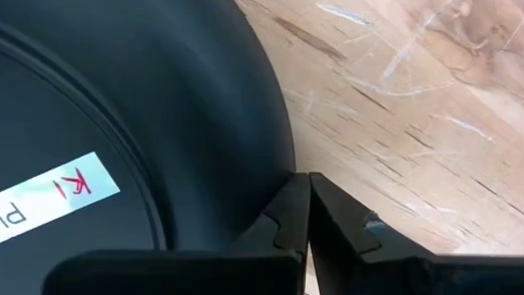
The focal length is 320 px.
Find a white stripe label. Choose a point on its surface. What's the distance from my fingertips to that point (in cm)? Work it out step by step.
Where the fingertips would meet: pixel (305, 180), depth ≈ 10.9 cm
White stripe label: pixel (75, 185), depth ≈ 10.7 cm
Forward = object depth − fingertip depth = 10.7 − 10.9 = -0.2 cm
Right of the fingertips ≈ -7.7 cm
Down from the fingertips ≈ 0.1 cm
Straight-line distance = √(forward² + right² + down²) = √((-0.2)² + (-7.7)² + 0.1²) = 7.7 cm
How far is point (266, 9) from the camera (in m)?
0.098
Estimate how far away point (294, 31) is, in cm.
10.0
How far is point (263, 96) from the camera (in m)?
0.100
